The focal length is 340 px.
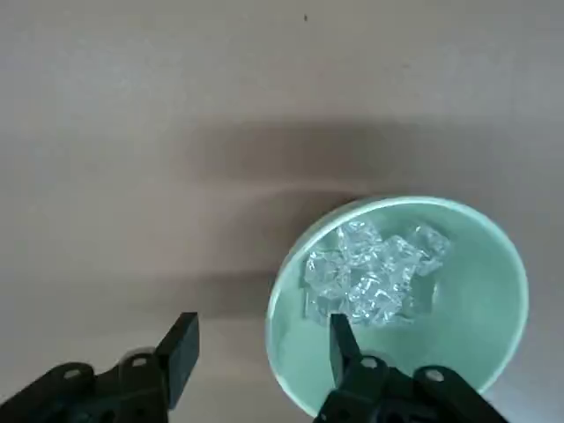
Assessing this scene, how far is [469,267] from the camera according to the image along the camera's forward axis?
16.8 centimetres

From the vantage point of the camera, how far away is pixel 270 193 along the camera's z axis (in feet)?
0.60

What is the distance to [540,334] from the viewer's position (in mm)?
222

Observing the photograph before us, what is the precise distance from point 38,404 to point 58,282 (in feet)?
0.40

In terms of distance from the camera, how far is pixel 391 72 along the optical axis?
17.3cm

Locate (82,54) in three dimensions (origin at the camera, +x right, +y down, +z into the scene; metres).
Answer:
(-0.095, -0.077, 0.160)

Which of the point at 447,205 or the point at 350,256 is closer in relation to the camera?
the point at 447,205

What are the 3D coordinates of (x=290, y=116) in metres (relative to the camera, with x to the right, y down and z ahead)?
(0.004, -0.051, 0.174)

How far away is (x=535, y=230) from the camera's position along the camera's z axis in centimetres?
20.2

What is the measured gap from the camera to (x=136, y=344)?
7.93 inches

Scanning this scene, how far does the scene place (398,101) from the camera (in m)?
0.18

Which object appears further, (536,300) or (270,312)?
(536,300)

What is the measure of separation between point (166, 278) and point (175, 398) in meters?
0.09

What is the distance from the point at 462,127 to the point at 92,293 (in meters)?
0.22

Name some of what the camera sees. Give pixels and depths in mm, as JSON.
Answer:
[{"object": "small green bowl", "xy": [476, 300], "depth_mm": 168}]

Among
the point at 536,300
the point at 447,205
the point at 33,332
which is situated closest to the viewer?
the point at 447,205

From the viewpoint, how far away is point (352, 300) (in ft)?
0.62

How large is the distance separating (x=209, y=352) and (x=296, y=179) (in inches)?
4.60
